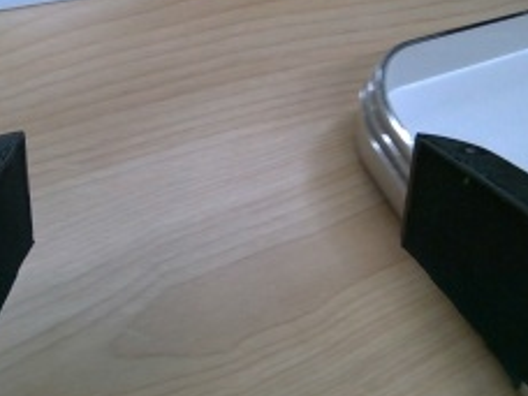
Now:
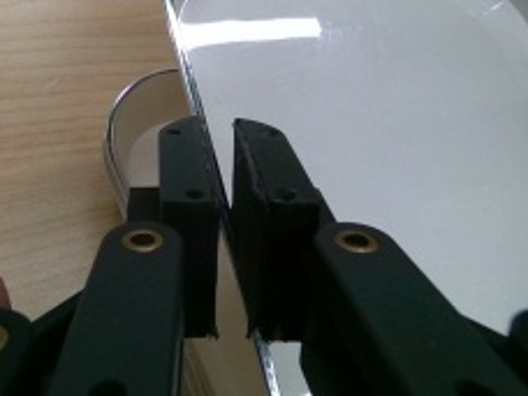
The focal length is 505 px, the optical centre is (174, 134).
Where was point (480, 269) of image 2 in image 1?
out of view
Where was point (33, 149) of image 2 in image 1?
[287, 118]
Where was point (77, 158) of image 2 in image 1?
[323, 123]
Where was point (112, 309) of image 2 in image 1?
on the gripper
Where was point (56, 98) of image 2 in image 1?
[288, 72]
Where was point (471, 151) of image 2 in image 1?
out of view
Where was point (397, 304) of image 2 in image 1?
on the gripper
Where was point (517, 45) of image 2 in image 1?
out of view
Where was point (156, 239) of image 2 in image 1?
on the gripper
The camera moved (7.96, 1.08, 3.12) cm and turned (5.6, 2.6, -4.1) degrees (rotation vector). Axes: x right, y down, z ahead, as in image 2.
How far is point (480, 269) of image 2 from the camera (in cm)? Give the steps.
Match in image 1: out of view, so can't triangulate
Depth by eye ≈ 13.9 cm
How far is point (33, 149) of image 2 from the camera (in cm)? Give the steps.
Match in image 1: (287, 118)
Lens distortion: small
With the camera's turn undone = (287, 118) rotated by (-5.6, -2.6, 4.1) degrees = (262, 175)
Parallax in x = 262 - 33 = 229 px
Pixels from centre = 262 - 174 = 88 px
Depth = (focal length · move right - pixels from centre · move ahead) / parallax = (505 · 7.96 - 88 · 3.12) / 229 = (4019.8 - 274.56) / 229 = 3745.24 / 229 = 16.4 cm
